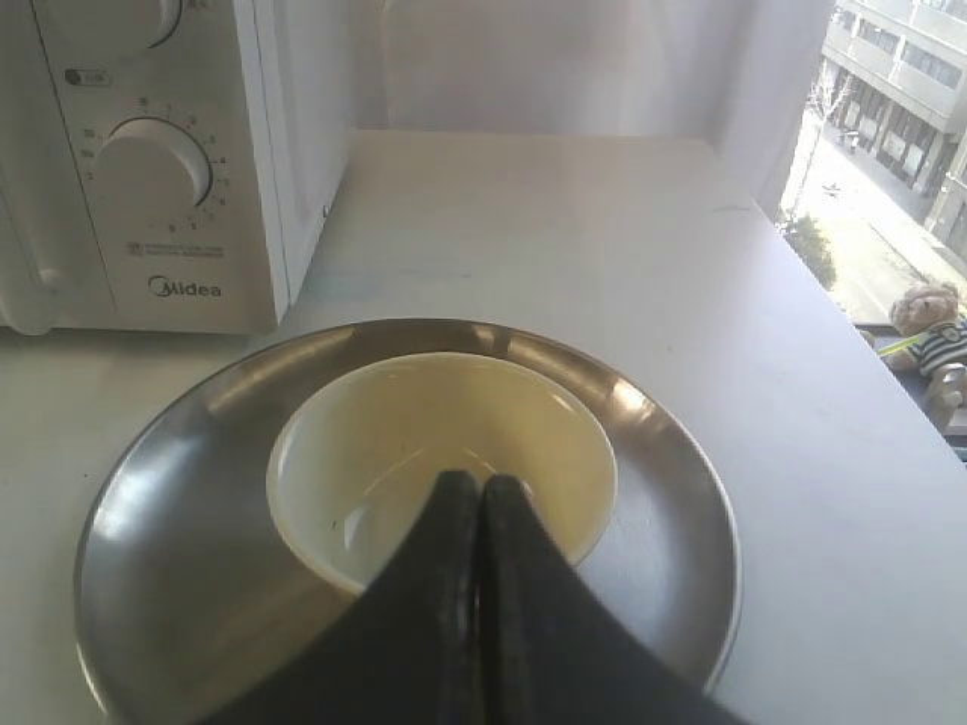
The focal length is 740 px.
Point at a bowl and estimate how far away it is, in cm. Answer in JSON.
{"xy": [360, 453], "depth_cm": 31.6}
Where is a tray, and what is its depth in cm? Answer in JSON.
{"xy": [192, 597], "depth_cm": 27.5}
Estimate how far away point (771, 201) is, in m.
0.76
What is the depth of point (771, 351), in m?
0.43
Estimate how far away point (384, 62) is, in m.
0.73
